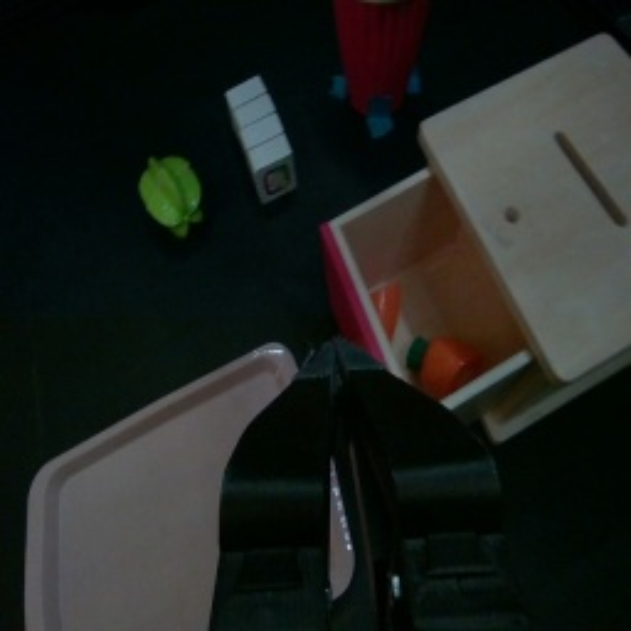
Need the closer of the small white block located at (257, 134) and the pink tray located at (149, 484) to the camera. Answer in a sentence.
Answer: The nearer to the camera, of the small white block located at (257, 134) and the pink tray located at (149, 484), is the pink tray.
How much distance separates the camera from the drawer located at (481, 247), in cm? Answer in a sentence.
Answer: The z-distance from the camera to the drawer located at (481, 247) is 21.7 cm.
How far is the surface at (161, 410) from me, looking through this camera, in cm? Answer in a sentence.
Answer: From where the picture was taken, the surface at (161, 410) is about 29.2 cm away.
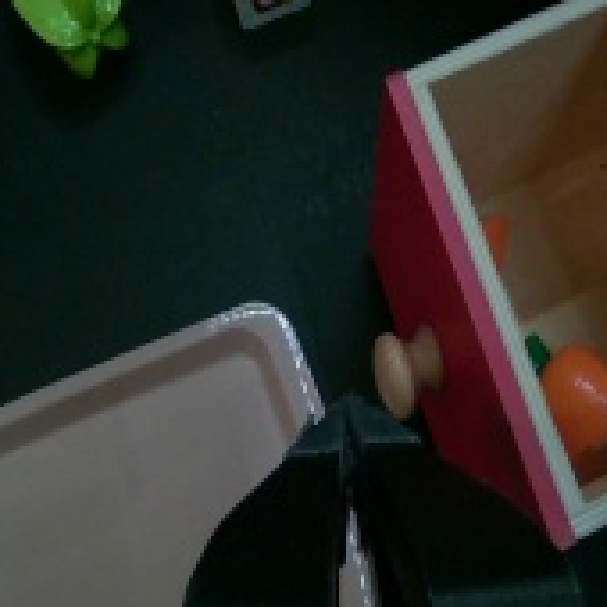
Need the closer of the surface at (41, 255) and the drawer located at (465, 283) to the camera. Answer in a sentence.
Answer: The nearer to the camera, of the surface at (41, 255) and the drawer located at (465, 283), is the drawer located at (465, 283).
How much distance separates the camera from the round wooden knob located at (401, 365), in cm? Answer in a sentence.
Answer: The z-distance from the camera to the round wooden knob located at (401, 365) is 19.0 cm.
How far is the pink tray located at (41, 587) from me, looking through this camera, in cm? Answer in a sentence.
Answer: From where the picture was taken, the pink tray located at (41, 587) is about 21.0 cm away.
